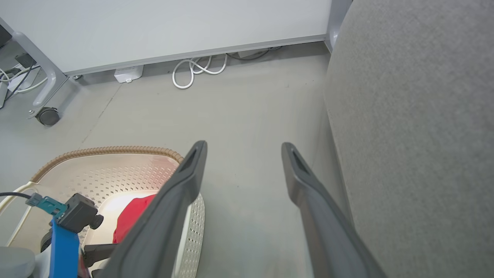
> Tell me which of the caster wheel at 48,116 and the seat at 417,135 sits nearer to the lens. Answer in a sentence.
Between the caster wheel at 48,116 and the seat at 417,135, the one more in the foreground is the seat.
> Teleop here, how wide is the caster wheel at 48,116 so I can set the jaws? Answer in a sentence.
The width across the caster wheel at 48,116 works out to 6.6cm.
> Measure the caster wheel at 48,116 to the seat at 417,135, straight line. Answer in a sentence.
The 3D distance between the caster wheel at 48,116 and the seat at 417,135 comes to 92.1cm.
